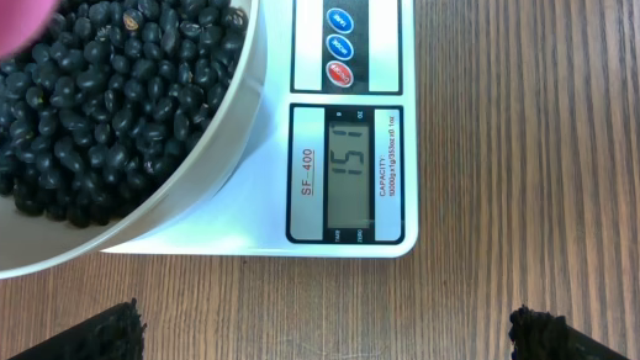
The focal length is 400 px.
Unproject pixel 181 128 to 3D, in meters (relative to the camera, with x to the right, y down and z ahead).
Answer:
(-0.056, -0.021, 0.165)

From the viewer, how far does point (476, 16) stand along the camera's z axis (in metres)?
0.217

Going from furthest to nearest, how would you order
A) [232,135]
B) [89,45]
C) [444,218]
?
[444,218], [89,45], [232,135]

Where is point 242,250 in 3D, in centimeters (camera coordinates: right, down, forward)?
(-3.6, 3.3, 18.9)

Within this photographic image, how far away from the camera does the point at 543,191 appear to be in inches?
7.78

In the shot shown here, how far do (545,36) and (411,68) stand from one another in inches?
3.11

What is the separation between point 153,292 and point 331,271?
0.095 m

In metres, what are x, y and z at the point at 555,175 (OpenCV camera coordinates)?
(0.120, -0.002, 0.198)

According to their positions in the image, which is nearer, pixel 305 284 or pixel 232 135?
pixel 232 135

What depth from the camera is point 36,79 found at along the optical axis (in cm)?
17.7

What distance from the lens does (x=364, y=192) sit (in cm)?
19.0

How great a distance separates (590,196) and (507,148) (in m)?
0.047

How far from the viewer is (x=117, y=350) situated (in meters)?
0.086

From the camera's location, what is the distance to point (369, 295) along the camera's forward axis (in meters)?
0.200

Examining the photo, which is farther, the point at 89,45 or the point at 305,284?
the point at 305,284

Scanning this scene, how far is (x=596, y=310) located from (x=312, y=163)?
0.508 feet

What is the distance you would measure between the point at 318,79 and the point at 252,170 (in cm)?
5.6

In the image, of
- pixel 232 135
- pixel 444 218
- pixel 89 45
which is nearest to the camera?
pixel 232 135

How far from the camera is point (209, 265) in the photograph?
8.38 inches

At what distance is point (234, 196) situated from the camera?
0.633 ft

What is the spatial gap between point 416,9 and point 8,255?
0.704ft

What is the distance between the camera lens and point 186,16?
0.174m
